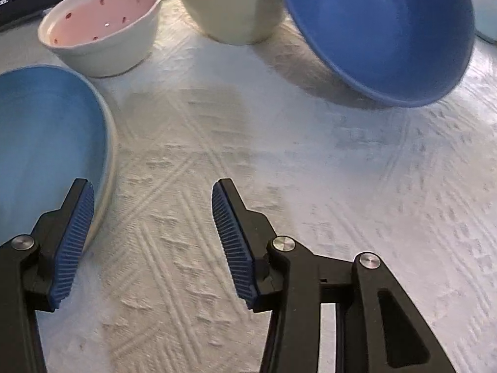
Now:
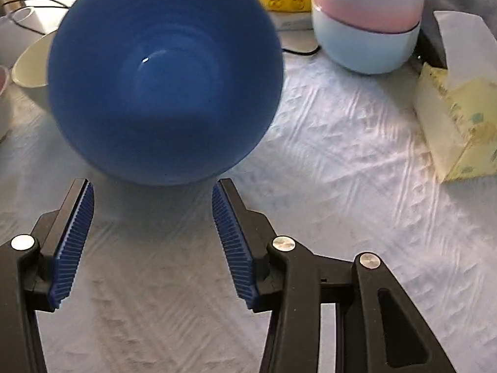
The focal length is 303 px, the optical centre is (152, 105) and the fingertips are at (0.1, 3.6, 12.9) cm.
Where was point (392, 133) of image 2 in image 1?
out of view
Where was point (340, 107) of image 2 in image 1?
[481, 64]
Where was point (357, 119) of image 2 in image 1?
[495, 76]
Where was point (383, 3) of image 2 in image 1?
out of view
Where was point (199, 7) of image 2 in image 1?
out of view
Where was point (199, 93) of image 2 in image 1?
[380, 32]
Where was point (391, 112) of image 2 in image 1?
out of view
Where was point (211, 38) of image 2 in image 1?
out of view
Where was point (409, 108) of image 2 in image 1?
out of view
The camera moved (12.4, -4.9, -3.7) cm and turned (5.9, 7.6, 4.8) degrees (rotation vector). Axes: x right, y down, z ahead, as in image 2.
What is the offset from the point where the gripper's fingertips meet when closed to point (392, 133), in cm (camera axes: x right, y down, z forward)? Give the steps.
In image 1: out of view, so can't triangulate
Depth by eye ≈ 19.9 cm
Right of the camera ≈ 20.6 cm
Down from the camera ≈ 2.4 cm
Offset = (right, down, depth) - fingertips = (20.6, 2.4, 19.9) - (0.1, 3.6, 12.9) = (20.5, -1.2, 7.0) cm
Is that point where the fingertips would close? no
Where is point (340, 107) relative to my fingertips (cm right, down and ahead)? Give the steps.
In image 1: (481, 64)
Lens distortion: too large to triangulate
Depth by eye ≈ 23.8 cm
Right of the camera ≈ 17.1 cm
Down from the camera ≈ 0.2 cm
Offset = (right, down, depth) - fingertips = (17.1, 0.2, 23.8) - (0.1, 3.6, 12.9) = (17.0, -3.4, 10.9) cm
Is that point where the fingertips would close? no
